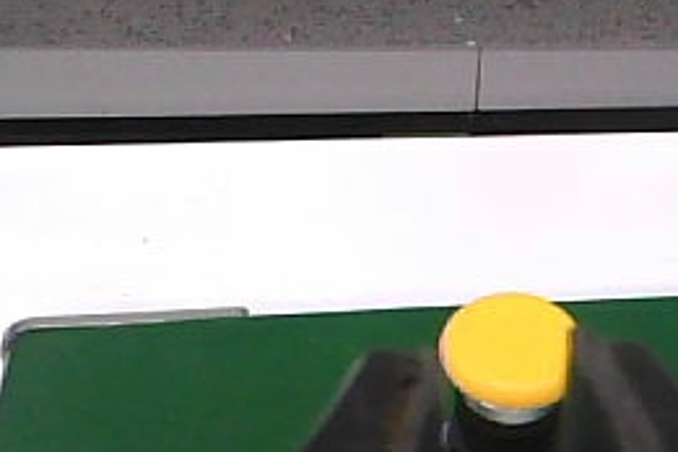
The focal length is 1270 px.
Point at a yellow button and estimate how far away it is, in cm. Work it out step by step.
Position in the image: (505, 346)
Edge pixels: (506, 294), (506, 406)
Size in pixels = 406 - 294 = 112 px
True size ≈ 2.4 cm
Distance from the camera = focal length · true size / size in pixels = 1270 · 2.4 / 112 = 27.2 cm
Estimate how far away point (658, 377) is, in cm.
10.8
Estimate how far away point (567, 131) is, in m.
0.64
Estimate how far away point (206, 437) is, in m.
0.40
